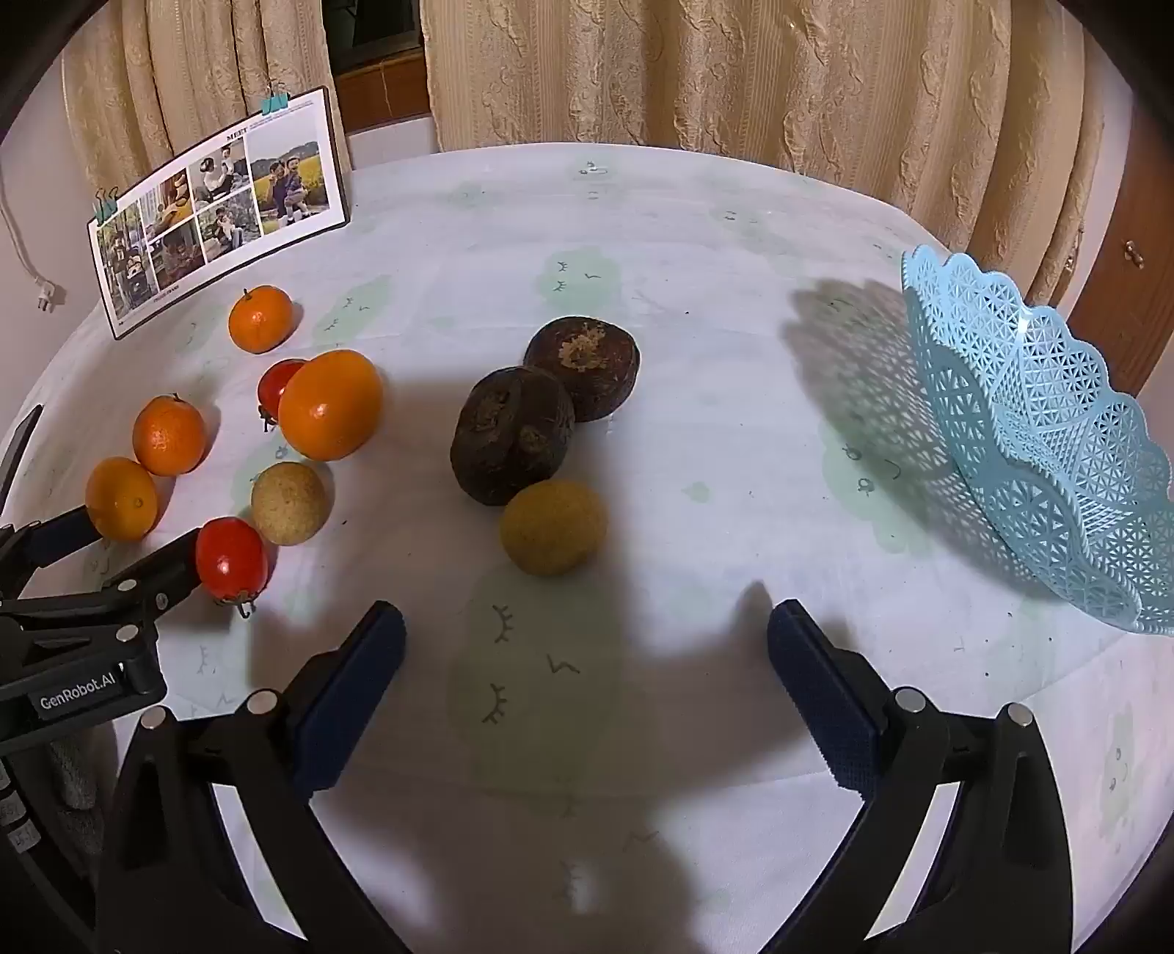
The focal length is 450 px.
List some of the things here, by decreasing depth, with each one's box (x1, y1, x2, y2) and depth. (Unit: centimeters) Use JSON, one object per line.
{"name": "orange fruit", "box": [228, 285, 294, 354], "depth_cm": 18.1}
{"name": "red cherry tomato", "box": [258, 359, 307, 430], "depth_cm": 14.5}
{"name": "dark brown chestnut", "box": [524, 316, 640, 423], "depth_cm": 14.5}
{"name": "orange fruit", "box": [278, 349, 383, 462], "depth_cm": 13.1}
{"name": "dark brown chestnut", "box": [450, 367, 575, 506], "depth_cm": 11.9}
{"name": "yellow round fruit", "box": [251, 462, 329, 546], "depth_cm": 11.5}
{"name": "yellow round fruit", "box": [499, 479, 608, 576], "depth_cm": 11.1}

